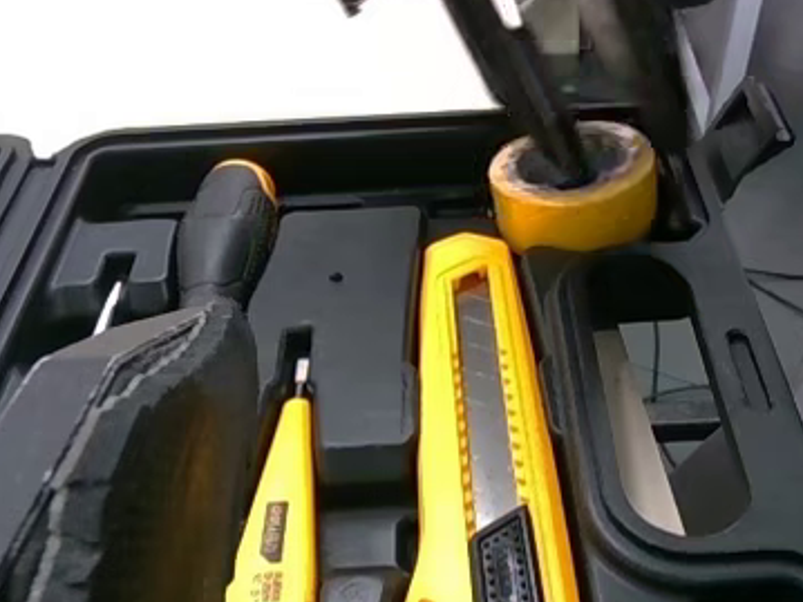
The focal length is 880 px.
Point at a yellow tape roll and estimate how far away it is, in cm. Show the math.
Pixel: (605, 213)
Edge pixels: (496, 204), (654, 174)
Span in pixels = √((654 − 496)² + (204 − 174)²) = 161 px
Real span ≈ 4.8 cm
Depth = focal length × real span ÷ span in pixels = 880 × 4.8 ÷ 161 = 26.2 cm
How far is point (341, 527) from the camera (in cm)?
20.0
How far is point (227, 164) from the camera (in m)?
0.27
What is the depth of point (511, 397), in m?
0.22
